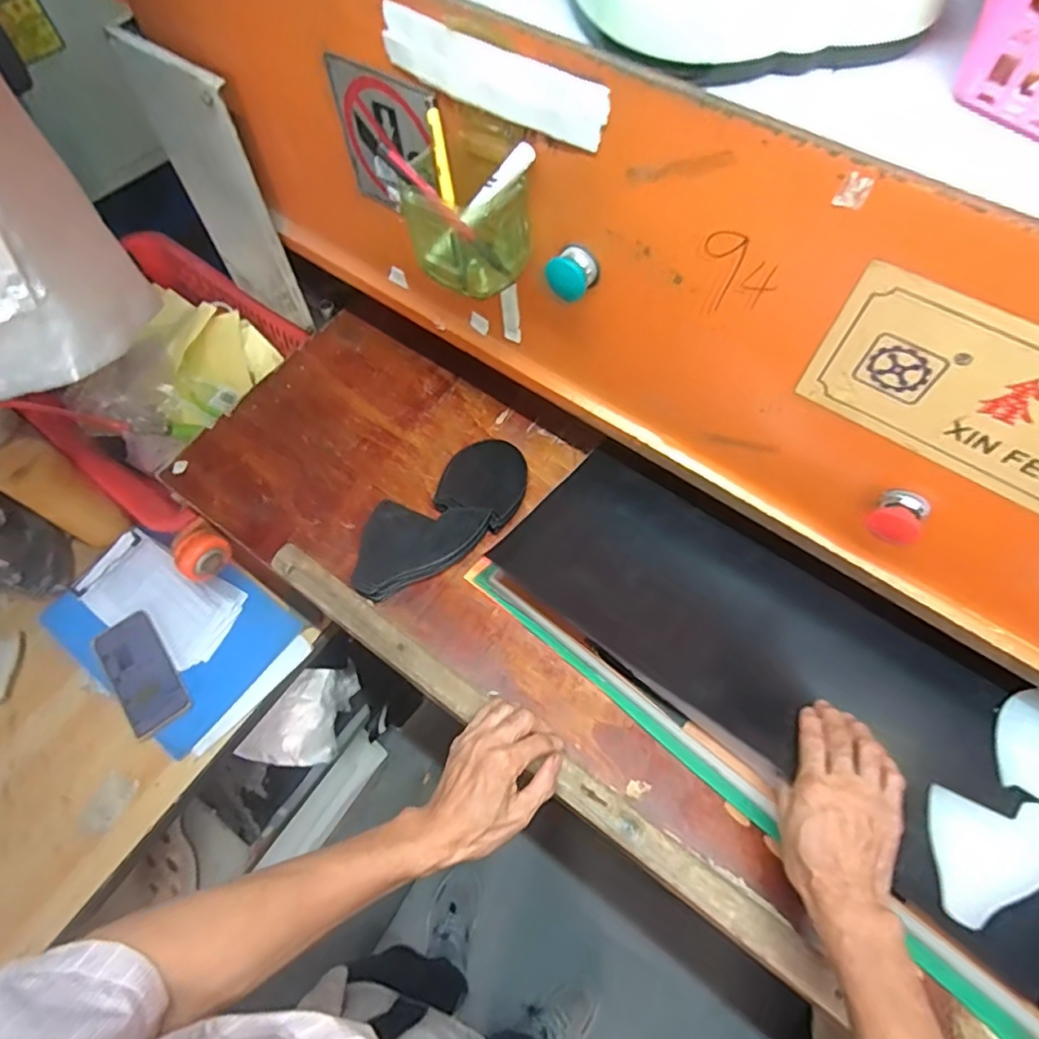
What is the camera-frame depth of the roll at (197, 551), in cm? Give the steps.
Edges: (219, 533), (180, 573)
Actual size across the line of sight: about 6.9 cm
Size in pixels = sqrt((219 - 180)^2 + (573 - 533)^2) = 56 px
Focal length: about 600 px
Depth = focal length * actual size / size in pixels = 600 * 6.9 / 56 = 73.9 cm
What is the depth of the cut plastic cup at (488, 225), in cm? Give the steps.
Edges: (465, 106), (465, 296)
Actual size across the line of sight: about 15.0 cm
Size in pixels = 296 - 106 = 190 px
Depth = focal length * actual size / size in pixels = 600 * 15.0 / 190 = 47.4 cm
